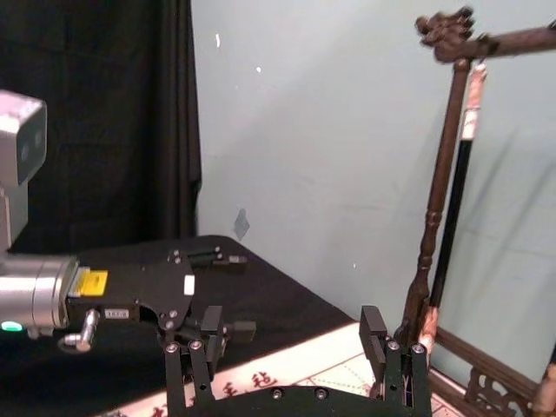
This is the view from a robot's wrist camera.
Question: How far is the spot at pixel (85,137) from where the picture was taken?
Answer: It's 77.7 centimetres away.

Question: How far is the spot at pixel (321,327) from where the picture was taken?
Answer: It's 47.7 centimetres away.

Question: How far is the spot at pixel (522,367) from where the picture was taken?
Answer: It's 33.6 centimetres away.

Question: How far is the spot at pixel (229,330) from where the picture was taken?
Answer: It's 27.4 centimetres away.

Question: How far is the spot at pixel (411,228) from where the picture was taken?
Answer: It's 42.8 centimetres away.

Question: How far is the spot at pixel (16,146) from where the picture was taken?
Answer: It's 18.2 centimetres away.

